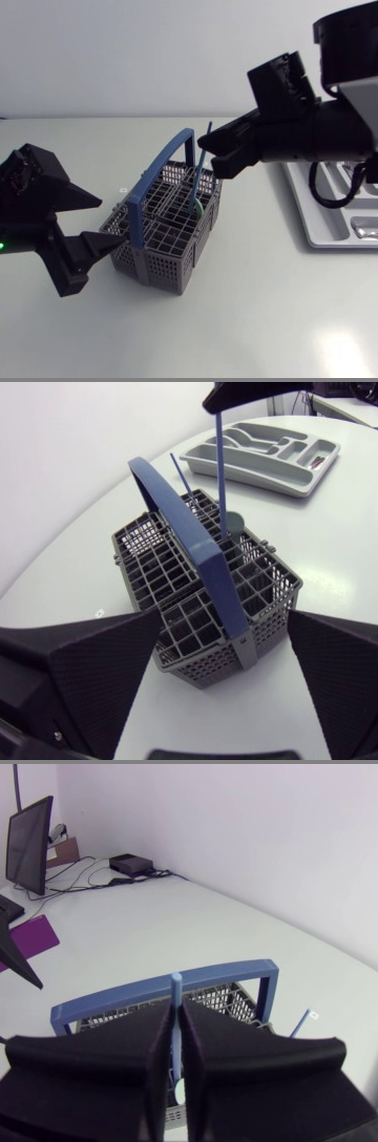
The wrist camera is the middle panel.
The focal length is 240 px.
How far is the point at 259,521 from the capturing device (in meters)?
0.427

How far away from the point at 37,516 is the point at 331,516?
742 mm

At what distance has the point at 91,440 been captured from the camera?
597mm

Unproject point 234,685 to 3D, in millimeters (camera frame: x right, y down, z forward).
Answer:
(52, 144, 268)

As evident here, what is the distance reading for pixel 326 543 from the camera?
350 millimetres

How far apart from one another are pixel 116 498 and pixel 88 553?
0.217 m

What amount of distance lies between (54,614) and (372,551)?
615 mm

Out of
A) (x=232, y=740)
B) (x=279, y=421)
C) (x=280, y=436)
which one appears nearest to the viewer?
(x=232, y=740)

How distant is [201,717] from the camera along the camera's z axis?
0.836 feet

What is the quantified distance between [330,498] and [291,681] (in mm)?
371

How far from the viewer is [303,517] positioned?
40.0 cm

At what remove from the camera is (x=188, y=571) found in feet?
0.796

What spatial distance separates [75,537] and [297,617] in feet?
2.053

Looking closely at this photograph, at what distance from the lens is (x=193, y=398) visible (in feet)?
2.517

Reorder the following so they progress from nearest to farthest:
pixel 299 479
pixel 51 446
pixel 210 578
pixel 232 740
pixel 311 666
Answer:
pixel 311 666
pixel 210 578
pixel 232 740
pixel 299 479
pixel 51 446

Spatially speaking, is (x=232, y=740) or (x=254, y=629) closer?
(x=254, y=629)

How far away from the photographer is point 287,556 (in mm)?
360

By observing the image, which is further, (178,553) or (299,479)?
(299,479)

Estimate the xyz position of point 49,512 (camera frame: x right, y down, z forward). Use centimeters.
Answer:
(-41.8, -16.0, 60.4)

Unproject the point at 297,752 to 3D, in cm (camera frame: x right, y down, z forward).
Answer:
(11.1, 21.0, 19.1)

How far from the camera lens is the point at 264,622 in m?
0.205

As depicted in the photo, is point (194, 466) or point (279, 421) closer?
point (194, 466)

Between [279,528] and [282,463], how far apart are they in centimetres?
18.4
